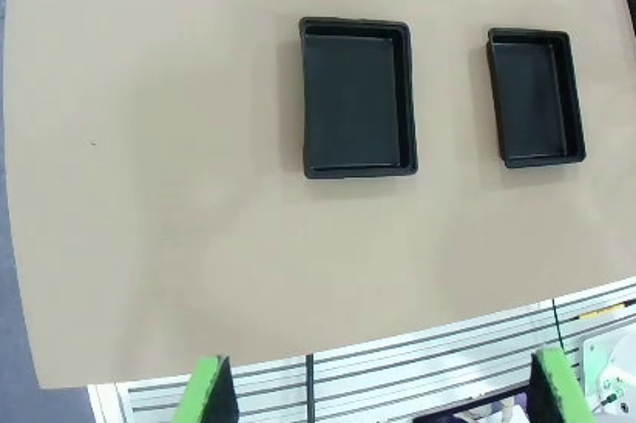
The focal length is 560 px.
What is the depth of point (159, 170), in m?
0.59
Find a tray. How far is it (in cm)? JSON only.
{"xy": [355, 59], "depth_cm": 67.2}
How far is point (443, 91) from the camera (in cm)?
71.3
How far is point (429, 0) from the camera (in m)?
0.71
